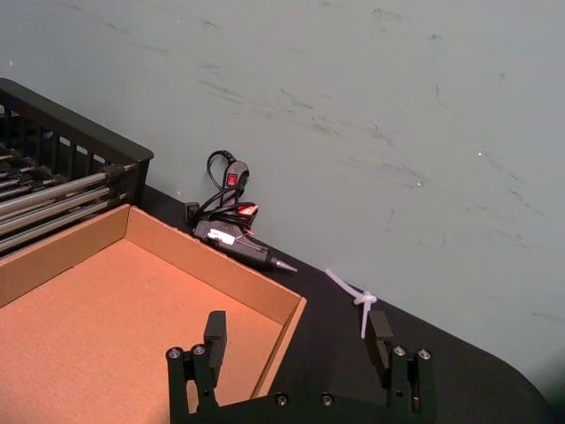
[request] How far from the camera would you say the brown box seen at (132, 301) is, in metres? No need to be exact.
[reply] 0.29
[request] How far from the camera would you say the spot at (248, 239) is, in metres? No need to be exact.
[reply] 0.39
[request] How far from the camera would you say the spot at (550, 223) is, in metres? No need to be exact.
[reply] 0.34
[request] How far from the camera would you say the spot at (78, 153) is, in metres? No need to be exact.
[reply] 0.38
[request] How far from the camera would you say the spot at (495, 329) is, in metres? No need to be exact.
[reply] 0.39
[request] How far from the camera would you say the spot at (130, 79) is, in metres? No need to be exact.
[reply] 0.43
